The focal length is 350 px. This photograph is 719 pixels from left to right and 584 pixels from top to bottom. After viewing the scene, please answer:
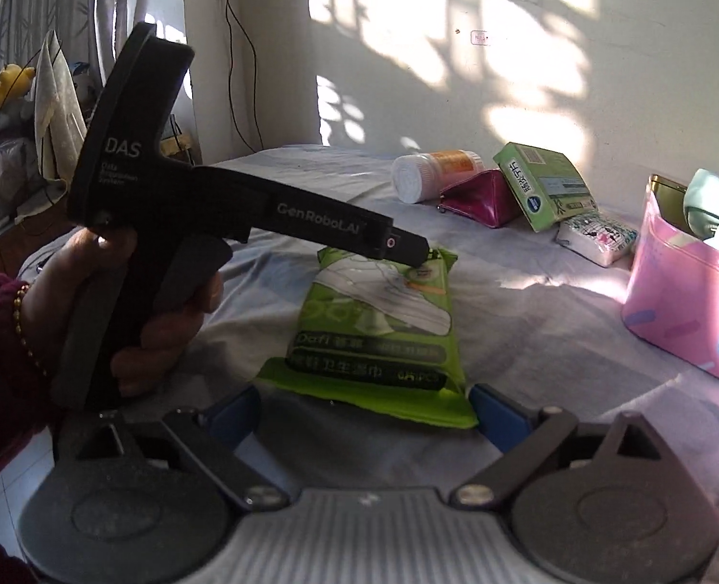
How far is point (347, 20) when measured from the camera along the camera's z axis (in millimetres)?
506

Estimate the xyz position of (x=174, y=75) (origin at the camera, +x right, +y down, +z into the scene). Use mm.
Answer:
(-72, -84, 106)

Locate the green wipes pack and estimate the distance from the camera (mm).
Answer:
(375,336), 138 mm

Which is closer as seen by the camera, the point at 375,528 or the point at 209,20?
the point at 375,528

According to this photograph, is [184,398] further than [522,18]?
No

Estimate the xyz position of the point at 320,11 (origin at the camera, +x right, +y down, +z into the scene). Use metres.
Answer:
(-0.078, -0.533, 0.520)

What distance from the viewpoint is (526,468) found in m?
0.062

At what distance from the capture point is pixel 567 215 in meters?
0.264

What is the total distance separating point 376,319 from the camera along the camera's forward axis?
5.70 inches

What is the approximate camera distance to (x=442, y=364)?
0.126 metres

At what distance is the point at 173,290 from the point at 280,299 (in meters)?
0.080

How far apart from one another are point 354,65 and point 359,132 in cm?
13.0

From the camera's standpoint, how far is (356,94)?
0.582 meters

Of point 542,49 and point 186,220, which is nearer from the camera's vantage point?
point 186,220

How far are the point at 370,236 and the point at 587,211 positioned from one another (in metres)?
0.262

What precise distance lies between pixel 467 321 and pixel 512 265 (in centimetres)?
8.0

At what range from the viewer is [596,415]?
12.9 centimetres

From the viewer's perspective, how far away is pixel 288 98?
67.6 cm
